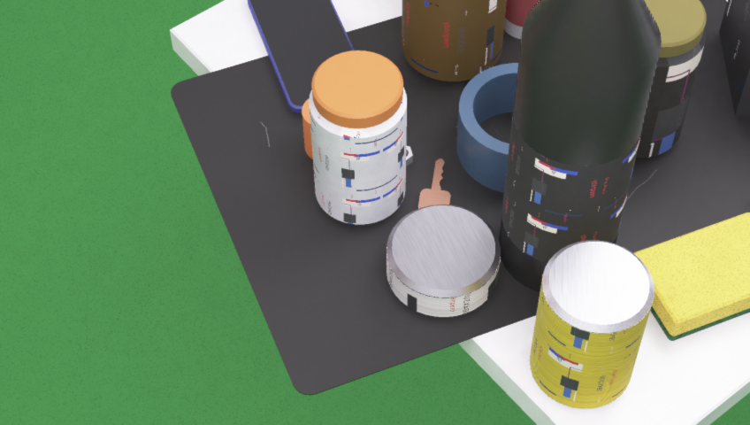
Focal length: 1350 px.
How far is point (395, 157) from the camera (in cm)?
100.5
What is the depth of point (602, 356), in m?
0.90
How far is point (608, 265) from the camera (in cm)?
90.1
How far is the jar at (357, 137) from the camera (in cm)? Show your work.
True size ≈ 7.0 cm
Endpoints: (311, 137), (406, 137)
Size in the image = 406 − 311 = 95 px
Distance = focal length × true size ÷ size in the image = 1350 × 7.0 ÷ 95 = 99.5 cm
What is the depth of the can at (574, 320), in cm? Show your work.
True size ≈ 7.1 cm
Endpoints: (537, 311), (641, 337)
Size in the image = √((641 − 537)² + (337 − 311)²) = 107 px
Distance = focal length × true size ÷ size in the image = 1350 × 7.1 ÷ 107 = 89.6 cm
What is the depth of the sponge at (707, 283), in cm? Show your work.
True size ≈ 7.2 cm
Endpoints: (689, 232), (721, 322)
Size in the image = √((721 − 689)² + (322 − 232)²) = 96 px
Distance = focal length × true size ÷ size in the image = 1350 × 7.2 ÷ 96 = 101.2 cm
